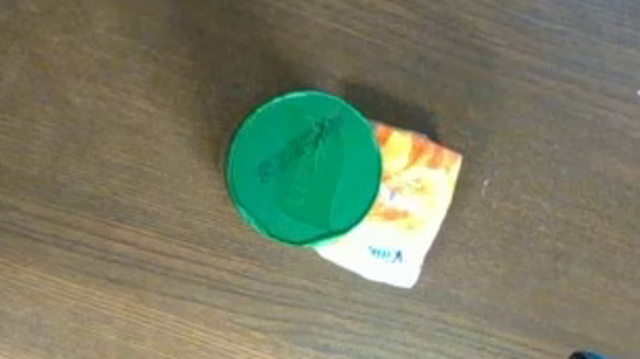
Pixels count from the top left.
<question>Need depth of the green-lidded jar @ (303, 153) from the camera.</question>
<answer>That's 28.6 centimeters.</answer>
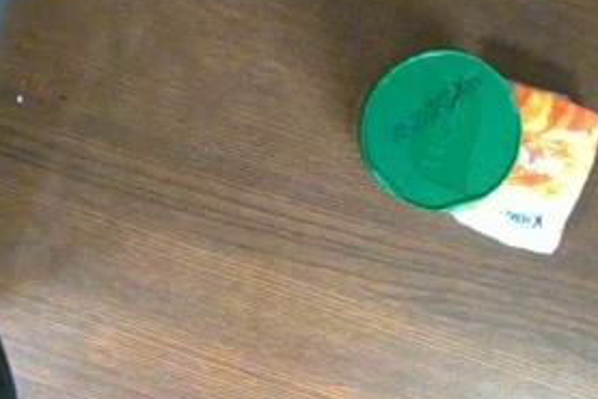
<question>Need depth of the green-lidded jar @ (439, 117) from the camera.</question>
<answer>That's 28.6 centimeters.</answer>
